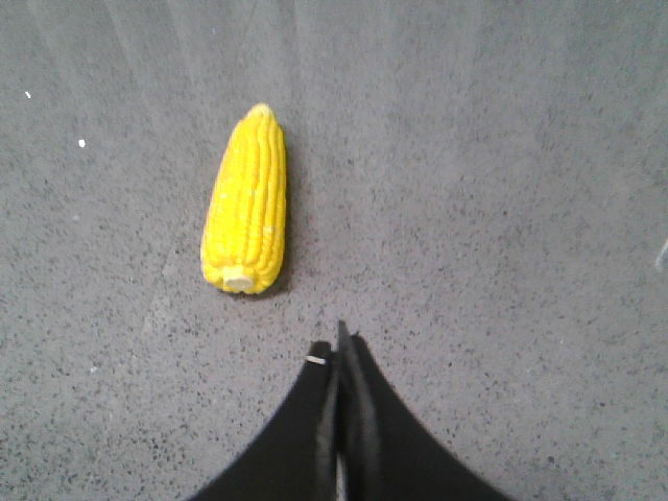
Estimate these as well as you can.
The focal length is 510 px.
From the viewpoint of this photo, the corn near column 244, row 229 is 12.4 inches away.
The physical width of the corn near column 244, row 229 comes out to 1.9 inches.
